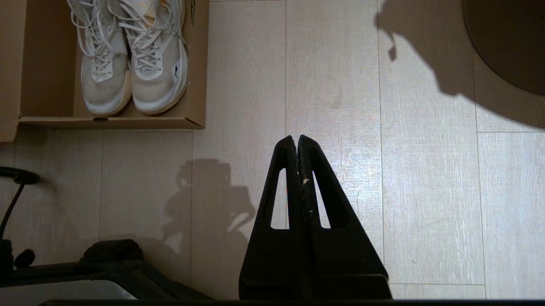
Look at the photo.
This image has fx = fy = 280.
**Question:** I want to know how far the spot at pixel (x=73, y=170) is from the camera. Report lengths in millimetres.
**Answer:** 614 millimetres

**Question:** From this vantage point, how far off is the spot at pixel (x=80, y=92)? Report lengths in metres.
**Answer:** 0.63 metres

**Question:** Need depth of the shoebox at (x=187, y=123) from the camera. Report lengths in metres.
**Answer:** 0.54 metres

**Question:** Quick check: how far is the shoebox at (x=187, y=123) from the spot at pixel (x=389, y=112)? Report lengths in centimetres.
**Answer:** 43 centimetres

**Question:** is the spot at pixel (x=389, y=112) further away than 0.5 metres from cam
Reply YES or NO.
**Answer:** YES

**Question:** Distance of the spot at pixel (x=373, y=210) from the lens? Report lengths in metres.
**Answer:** 0.59 metres

